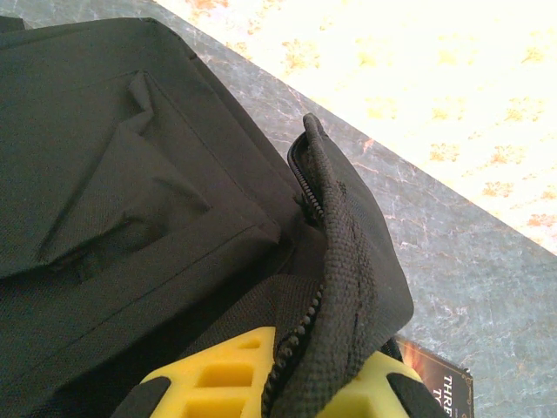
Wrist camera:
Query: What's the depth of point (468, 293) in this frame? Give it in inches.
Result: 20.8 inches.
Query: At what distance from the camera does point (365, 354) appear? Give it in inches.
Result: 2.5 inches.
Query: I'm trying to figure out if point (543, 368) or point (361, 47) is closer to the camera. Which?
Result: Point (361, 47).
Query: At what distance from the camera does point (437, 39) appear? Give it in inches.
Result: 15.8 inches.
Query: i need the depth for point (437, 63)
Give it in inches.
Result: 16.8 inches.
Query: How far apart, point to point, are point (437, 39) and point (361, 47)? Give it in inches.
Result: 3.4 inches.
Query: What is the depth value of point (546, 110)? Give it in inches.
Result: 17.8 inches.
